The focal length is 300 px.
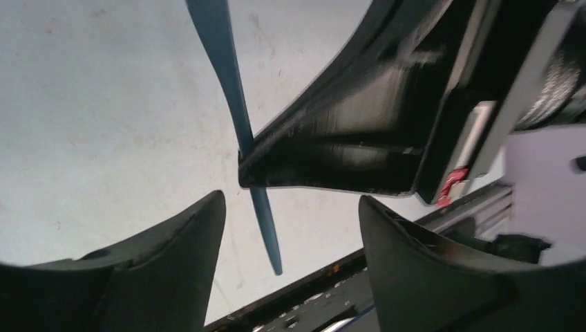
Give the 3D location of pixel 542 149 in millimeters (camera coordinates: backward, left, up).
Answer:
(-638, -538, 38)

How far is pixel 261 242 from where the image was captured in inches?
11.57

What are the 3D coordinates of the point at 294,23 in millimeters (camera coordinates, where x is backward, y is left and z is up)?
(-302, 0, 146)

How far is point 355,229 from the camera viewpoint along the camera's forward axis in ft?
1.238

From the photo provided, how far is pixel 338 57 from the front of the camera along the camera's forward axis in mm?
130

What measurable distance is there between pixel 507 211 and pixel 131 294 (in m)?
0.828

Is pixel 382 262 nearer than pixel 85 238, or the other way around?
pixel 382 262

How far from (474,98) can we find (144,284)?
0.392ft

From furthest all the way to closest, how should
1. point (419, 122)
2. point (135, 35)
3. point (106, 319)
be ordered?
1. point (135, 35)
2. point (419, 122)
3. point (106, 319)

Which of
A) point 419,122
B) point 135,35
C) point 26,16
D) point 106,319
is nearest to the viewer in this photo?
point 106,319

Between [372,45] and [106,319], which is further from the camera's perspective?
[372,45]

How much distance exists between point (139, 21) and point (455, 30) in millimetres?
215

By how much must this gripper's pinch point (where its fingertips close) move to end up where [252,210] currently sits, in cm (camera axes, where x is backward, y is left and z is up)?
(-13.7, 3.9, -2.4)

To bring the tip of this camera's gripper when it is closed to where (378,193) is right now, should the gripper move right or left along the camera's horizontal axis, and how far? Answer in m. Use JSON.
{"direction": "right", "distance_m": 0.041}

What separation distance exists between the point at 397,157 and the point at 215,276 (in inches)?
8.09

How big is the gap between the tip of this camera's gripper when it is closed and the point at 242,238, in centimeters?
14.9

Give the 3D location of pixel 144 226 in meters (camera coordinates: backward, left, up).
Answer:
(-0.229, 0.117, -0.046)

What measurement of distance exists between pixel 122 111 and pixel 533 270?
0.242 metres

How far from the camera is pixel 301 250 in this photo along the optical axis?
0.326 metres

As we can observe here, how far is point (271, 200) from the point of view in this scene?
298 mm

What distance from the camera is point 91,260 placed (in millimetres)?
71

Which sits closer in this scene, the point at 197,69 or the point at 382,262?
the point at 382,262

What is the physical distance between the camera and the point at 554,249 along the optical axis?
390mm

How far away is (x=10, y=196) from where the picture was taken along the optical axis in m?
0.182

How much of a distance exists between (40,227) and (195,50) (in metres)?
0.168

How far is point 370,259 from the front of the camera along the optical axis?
130mm

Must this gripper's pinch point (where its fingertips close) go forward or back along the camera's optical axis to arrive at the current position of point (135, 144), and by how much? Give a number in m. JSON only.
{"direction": "forward", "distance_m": 0.073}
